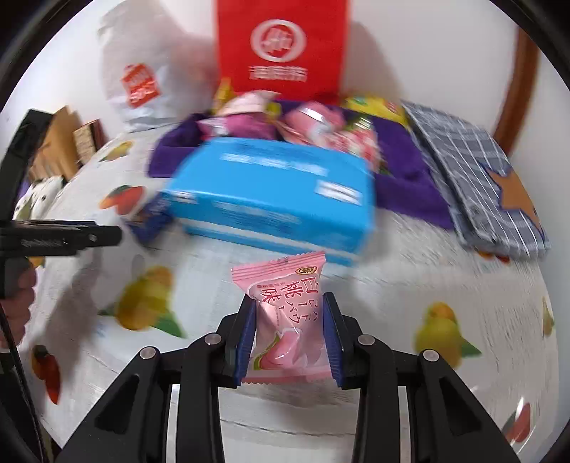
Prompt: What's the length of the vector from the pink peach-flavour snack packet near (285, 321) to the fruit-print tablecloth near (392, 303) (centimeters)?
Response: 10.2

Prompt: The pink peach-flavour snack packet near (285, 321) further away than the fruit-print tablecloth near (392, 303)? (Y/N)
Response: N

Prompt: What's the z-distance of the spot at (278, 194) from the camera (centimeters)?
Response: 14.1

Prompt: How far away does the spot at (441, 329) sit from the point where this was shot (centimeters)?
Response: 13.9

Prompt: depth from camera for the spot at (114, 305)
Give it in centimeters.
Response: 13.6

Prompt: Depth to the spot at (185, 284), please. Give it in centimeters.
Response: 15.9

